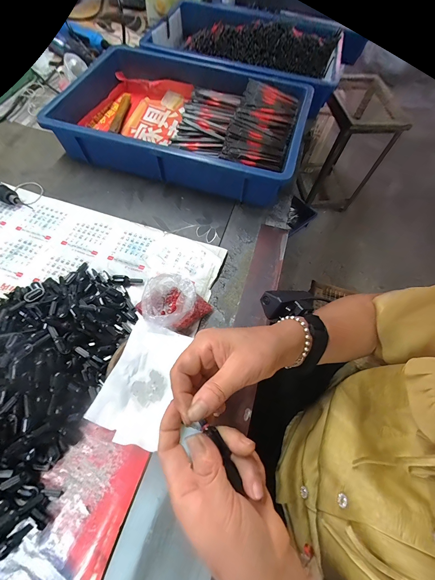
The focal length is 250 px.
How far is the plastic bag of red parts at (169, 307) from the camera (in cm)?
34.0
